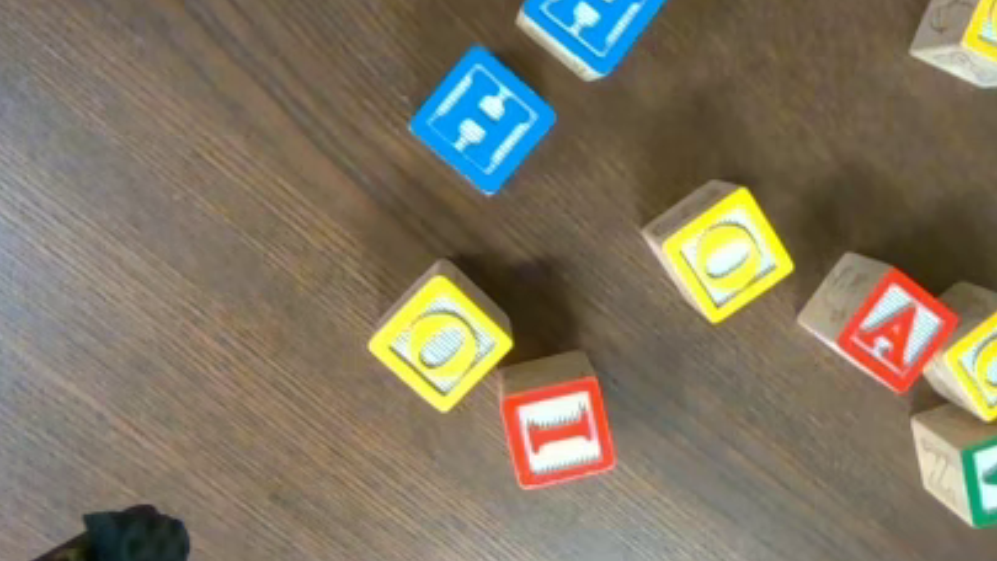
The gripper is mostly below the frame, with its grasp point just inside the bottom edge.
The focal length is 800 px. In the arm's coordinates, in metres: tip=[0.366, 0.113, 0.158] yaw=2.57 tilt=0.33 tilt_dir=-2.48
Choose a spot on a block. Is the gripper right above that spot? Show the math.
Block: pixel (444, 335)
Going straight down, the gripper lands at: (517, 295)
Offset right in the image ≈ -0.022 m
Offset up in the image ≈ -0.006 m
Image right, in the arm's axes = (cos(yaw), sin(yaw)) = (cos(2.57), sin(2.57)) = (-0.841, 0.541)
Image up, in the arm's axes = (-sin(yaw), cos(yaw)) = (-0.541, -0.841)
Move = offset right × image right + offset up × image up = -0.022 × (-0.841, 0.541) + (-0.006) × (-0.541, -0.841) = (0.022, -0.007) m
Target = tip + move = (0.366, 0.113) + (0.022, -0.007) = (0.388, 0.106) m
Length of the move = √(0.022² + (-0.007)²) = 0.023 m
Lined up (within 0.02 m)? 0.023 ≥ 0.02, so no
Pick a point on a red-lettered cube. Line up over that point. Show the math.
Red-lettered cube: pixel (870, 313)
Going straight down, the gripper lands at: (517, 295)
Offset right in the image ≈ 0.105 m
Offset up in the image ≈ -0.001 m
Image right, in the arm's axes = (cos(yaw), sin(yaw)) = (cos(2.57), sin(2.57)) = (-0.841, 0.541)
Image up, in the arm's axes = (-sin(yaw), cos(yaw)) = (-0.541, -0.841)
Move = offset right × image right + offset up × image up = 0.105 × (-0.841, 0.541) + (-0.001) × (-0.541, -0.841) = (-0.088, 0.058) m
Target = tip + move = (0.366, 0.113) + (-0.088, 0.058) = (0.278, 0.171) m
Length of the move = √((-0.088)² + 0.058²) = 0.105 m
Lined up already (within 0.02 m)? 0.105 ≥ 0.02, so no
